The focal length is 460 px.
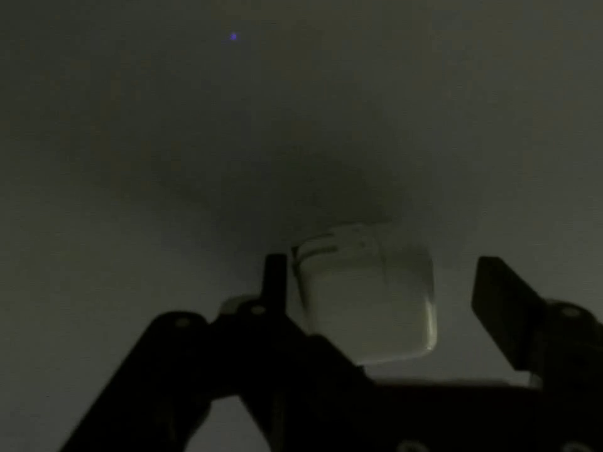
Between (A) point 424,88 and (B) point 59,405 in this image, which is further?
(B) point 59,405

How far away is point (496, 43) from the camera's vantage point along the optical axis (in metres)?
0.158

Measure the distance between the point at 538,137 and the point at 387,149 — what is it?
56mm

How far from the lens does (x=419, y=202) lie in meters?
0.177

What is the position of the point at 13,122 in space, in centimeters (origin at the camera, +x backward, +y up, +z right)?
(-16.1, 3.6, -10.0)

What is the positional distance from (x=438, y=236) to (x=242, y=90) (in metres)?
0.093

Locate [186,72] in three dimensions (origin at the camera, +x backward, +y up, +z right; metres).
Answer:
(-0.158, 0.052, -0.039)

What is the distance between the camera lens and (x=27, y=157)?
16.5 centimetres

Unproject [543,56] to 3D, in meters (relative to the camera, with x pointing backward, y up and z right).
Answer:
(-0.160, 0.059, 0.084)

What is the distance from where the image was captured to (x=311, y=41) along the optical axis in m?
0.156

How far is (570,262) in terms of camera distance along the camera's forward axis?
189mm

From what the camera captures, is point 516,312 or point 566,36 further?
point 566,36

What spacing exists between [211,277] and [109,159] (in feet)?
0.192

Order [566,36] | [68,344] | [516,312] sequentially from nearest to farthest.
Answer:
[516,312] < [566,36] < [68,344]

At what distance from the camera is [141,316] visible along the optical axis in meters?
0.189

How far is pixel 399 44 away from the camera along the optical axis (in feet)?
0.516

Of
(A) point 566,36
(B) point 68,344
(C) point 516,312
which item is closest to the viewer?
(C) point 516,312

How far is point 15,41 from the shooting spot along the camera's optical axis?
5.99 inches

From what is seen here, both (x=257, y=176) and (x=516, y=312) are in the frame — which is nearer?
(x=516, y=312)

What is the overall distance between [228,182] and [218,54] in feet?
0.146

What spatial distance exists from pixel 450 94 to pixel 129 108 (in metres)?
0.113

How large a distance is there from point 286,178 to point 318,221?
2.1cm

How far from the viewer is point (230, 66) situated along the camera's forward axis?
157mm
